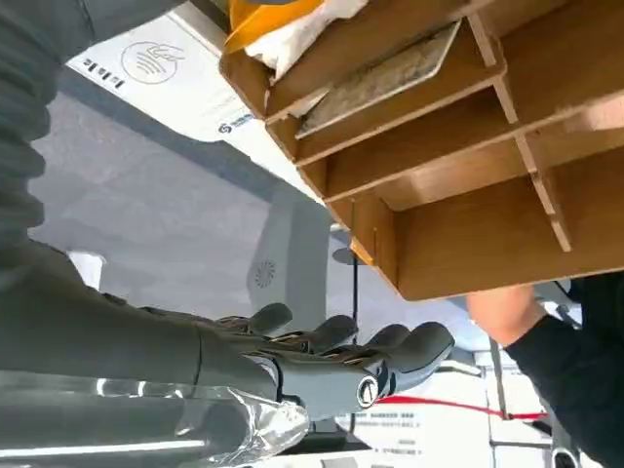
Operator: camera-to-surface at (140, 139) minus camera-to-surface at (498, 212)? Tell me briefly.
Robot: Roughly 1.456 metres.
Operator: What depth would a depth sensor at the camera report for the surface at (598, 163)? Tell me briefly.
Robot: 0.202 metres.
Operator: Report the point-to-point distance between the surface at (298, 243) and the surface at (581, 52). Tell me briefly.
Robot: Around 1.306 metres.
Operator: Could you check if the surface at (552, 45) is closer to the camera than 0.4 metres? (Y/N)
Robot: Y
